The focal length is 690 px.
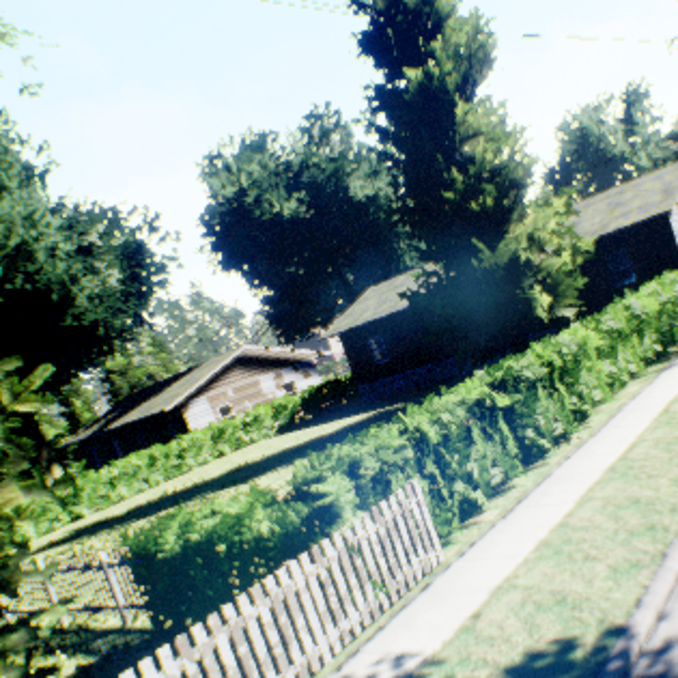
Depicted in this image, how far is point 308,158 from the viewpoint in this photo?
56120 millimetres

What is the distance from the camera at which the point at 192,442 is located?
124 feet

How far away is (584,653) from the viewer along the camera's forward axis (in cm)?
585

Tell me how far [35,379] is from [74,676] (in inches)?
289

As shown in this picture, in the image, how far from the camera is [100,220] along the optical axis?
40.7 metres

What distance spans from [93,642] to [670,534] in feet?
32.5

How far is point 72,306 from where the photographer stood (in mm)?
38888

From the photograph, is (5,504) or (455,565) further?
(455,565)

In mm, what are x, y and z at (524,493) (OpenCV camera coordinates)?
(3137, 2612, 11231)

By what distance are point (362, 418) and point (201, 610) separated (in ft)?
77.8

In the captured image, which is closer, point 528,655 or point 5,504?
point 5,504

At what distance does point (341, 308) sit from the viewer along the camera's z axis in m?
66.6

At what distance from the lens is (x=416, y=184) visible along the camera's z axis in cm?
2982

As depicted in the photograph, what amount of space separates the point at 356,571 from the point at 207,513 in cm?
303

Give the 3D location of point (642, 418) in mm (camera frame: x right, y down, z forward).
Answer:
(6179, 1610, 13320)

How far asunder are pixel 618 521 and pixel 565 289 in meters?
20.0

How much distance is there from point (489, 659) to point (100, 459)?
177 feet

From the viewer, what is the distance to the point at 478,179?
98.2 feet

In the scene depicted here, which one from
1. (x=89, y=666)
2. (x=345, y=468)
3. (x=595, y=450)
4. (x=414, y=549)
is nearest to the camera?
(x=345, y=468)

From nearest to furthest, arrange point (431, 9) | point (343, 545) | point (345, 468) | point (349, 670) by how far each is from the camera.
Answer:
1. point (349, 670)
2. point (343, 545)
3. point (345, 468)
4. point (431, 9)

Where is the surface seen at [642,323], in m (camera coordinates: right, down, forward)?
(8.83, -0.45, 19.15)

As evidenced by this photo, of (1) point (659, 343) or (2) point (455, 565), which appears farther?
(1) point (659, 343)

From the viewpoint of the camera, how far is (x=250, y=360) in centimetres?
4611
